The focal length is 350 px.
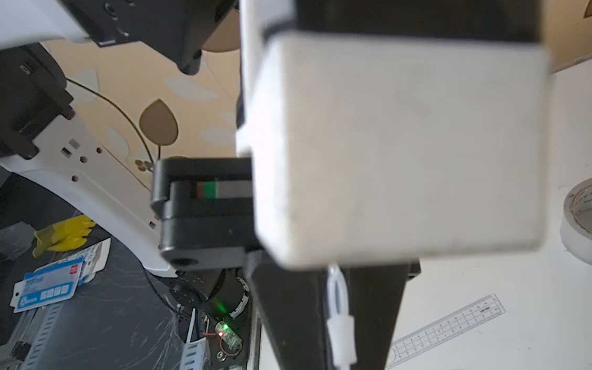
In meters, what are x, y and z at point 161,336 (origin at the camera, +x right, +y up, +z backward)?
(-0.219, -0.236, -0.599)

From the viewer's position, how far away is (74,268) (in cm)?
83.4

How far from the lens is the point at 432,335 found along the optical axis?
395 millimetres

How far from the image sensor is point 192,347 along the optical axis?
21.55 inches

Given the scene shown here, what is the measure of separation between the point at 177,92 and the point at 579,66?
716mm

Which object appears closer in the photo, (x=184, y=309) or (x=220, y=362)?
(x=220, y=362)

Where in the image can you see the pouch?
(339,338)

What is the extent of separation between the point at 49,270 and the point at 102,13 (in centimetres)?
88.1

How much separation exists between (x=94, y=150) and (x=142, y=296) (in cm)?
38.3

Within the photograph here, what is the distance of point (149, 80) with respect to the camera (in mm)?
700

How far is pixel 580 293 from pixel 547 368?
0.302ft

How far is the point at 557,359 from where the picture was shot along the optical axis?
0.320 meters

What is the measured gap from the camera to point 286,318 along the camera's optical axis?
0.361 ft

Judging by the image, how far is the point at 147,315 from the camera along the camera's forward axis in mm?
646

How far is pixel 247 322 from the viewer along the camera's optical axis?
53.2 centimetres

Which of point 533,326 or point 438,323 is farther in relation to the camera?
point 438,323

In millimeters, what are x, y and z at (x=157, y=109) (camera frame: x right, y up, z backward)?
(-260, 132, -739)
